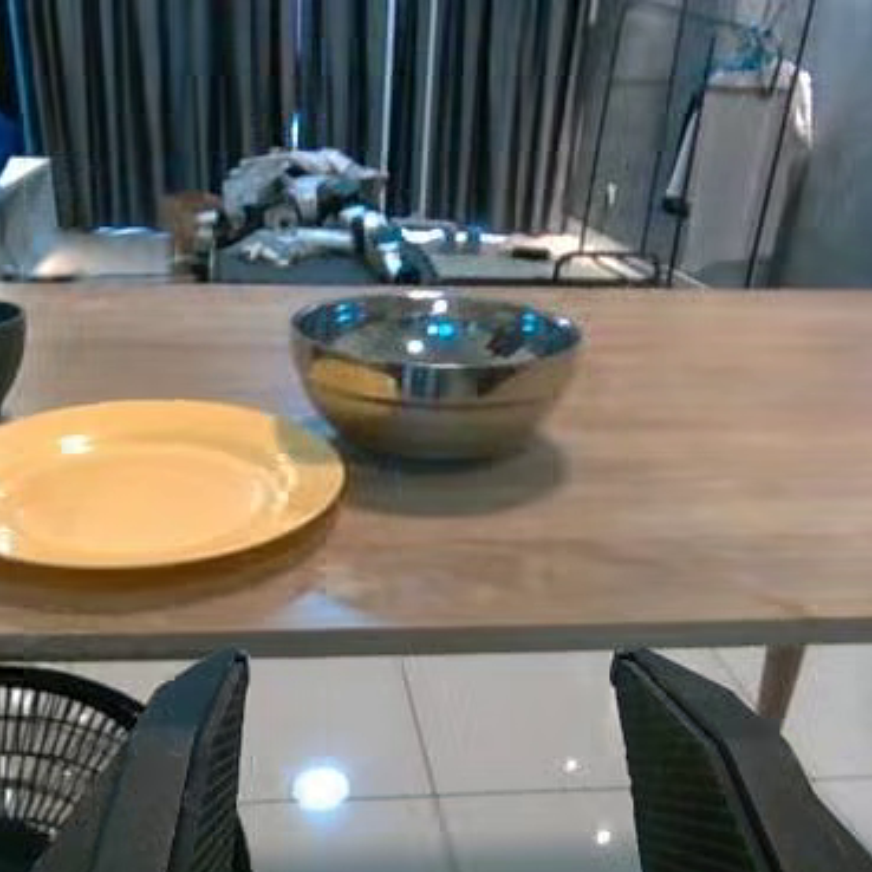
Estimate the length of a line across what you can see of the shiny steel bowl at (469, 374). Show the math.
Actual size ≈ 14.7 cm
Opposite edges: (301, 374), (573, 374)
Size in pixels = 573 − 301 = 272 px
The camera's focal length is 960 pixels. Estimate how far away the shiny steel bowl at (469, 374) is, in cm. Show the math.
Distance from the camera = focal length × actual size / size in pixels = 960 × 14.7 / 272 = 51.9 cm
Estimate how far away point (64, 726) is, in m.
0.58
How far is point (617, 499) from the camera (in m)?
0.49
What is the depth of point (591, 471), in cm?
52.4
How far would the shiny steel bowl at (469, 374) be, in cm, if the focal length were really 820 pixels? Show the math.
Distance from the camera = focal length × actual size / size in pixels = 820 × 14.7 / 272 = 44.3 cm
